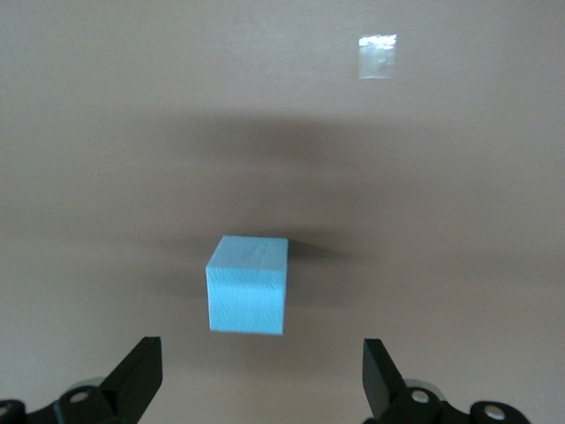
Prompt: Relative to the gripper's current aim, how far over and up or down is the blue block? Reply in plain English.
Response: The planar move that aligns the end effector with the blue block is 0.016 m left and 0.005 m up.

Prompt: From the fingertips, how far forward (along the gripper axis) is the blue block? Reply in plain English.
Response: Only counting the approach direction, the blue block is forward of the fingertip plane by 0.083 m.

